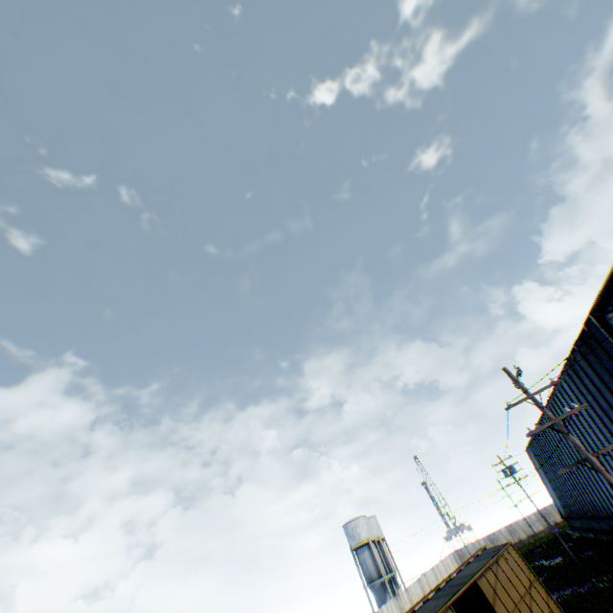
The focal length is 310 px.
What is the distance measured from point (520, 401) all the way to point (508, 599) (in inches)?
382

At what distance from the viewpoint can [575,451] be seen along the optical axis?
29312 millimetres

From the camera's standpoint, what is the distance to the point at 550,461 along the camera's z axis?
3966 cm

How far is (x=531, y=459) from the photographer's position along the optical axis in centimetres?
5075

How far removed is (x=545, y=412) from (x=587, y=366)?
12.3 meters

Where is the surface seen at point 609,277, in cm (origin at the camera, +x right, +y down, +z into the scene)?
(1828, -176, 1848)

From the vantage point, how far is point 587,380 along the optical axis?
21.2 metres

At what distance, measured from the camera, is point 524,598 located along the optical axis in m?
14.6

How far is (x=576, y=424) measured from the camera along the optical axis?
26.4 meters

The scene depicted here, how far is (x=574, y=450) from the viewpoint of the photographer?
1160 inches

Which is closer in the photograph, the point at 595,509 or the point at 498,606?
the point at 498,606

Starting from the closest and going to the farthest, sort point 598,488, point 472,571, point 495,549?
1. point 472,571
2. point 495,549
3. point 598,488

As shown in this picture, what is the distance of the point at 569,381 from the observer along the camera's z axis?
949 inches

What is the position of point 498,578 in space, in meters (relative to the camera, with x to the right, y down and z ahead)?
(9.15, 12.99, 14.61)

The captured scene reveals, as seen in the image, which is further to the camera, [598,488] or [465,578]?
[598,488]

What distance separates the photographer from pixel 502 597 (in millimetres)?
13930

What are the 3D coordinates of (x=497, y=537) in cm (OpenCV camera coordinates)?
(3809, 4611, 6109)

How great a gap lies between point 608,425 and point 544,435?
64.2ft

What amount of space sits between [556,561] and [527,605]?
28.4m

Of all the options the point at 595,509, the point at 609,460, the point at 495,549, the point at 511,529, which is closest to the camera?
the point at 495,549

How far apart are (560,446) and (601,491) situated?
20.1 ft

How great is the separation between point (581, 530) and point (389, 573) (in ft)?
85.2

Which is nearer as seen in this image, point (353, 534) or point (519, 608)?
point (519, 608)
